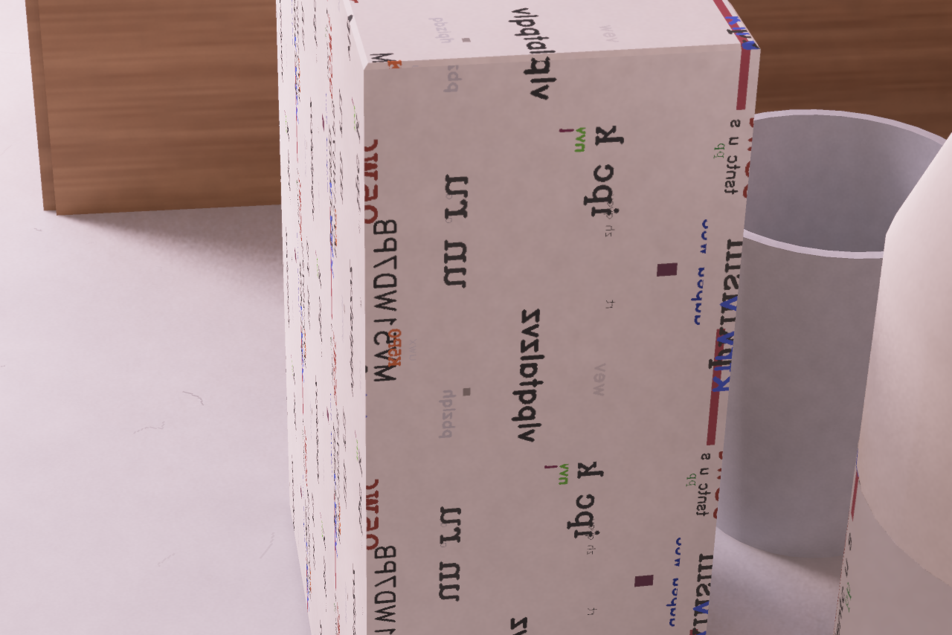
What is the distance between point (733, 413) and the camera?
0.550 m

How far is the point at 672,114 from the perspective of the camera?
1.174 feet

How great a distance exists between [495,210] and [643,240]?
26 millimetres

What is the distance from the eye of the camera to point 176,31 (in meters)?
0.684

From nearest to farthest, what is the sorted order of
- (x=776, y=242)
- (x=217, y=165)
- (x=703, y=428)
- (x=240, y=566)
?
(x=703, y=428) → (x=776, y=242) → (x=240, y=566) → (x=217, y=165)

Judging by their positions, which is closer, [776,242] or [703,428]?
[703,428]

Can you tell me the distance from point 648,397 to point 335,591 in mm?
103

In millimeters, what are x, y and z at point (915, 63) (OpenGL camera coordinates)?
(140, 81, -725)

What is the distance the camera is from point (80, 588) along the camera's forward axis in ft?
1.807

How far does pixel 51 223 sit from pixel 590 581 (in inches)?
13.65

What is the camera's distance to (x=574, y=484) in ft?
1.287

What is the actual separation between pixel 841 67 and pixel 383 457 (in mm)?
379

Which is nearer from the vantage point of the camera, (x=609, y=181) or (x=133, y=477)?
(x=609, y=181)

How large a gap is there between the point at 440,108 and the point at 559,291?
4.0 centimetres

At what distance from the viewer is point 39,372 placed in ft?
2.077

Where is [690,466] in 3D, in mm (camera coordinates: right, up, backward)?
(37, -26, -395)

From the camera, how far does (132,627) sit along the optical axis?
53.9 centimetres

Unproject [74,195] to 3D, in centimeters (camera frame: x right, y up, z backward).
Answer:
(-12.5, 3.8, -70.8)

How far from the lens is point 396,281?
1.198 feet

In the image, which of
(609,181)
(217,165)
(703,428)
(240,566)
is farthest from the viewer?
(217,165)

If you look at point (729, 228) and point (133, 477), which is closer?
point (729, 228)

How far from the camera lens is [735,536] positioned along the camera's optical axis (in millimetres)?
573

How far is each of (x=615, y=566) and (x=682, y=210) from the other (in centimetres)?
7.2
